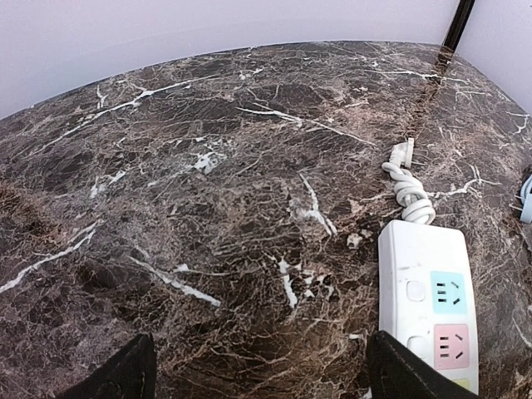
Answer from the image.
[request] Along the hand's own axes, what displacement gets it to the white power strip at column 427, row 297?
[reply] 4.7 inches to the right; 1.9 inches down; 2.7 inches forward
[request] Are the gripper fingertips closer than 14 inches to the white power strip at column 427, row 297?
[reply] Yes
